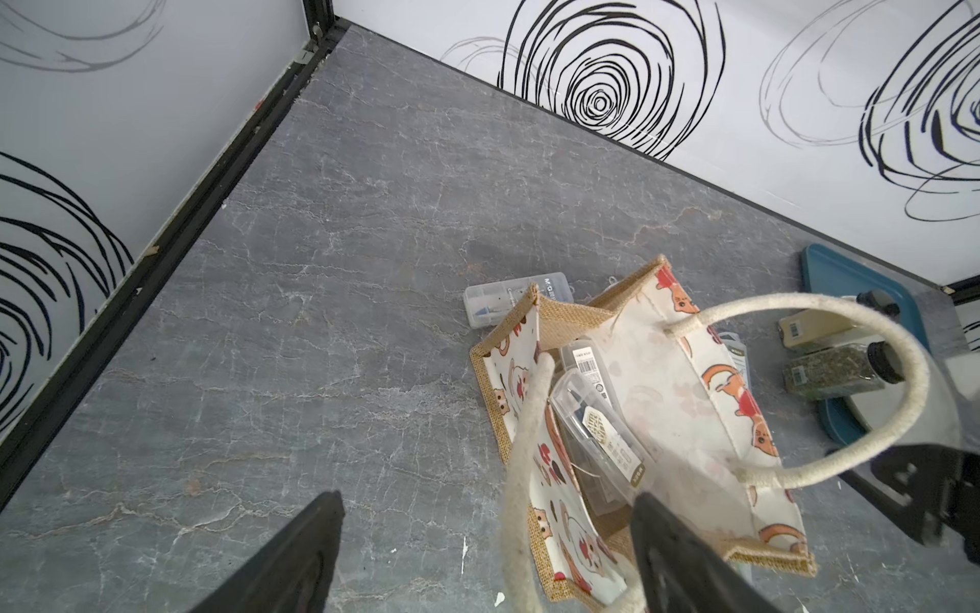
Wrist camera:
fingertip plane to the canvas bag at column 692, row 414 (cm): 15.7
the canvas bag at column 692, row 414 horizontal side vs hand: right
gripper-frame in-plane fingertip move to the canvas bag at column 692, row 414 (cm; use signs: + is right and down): [17.2, 11.4]
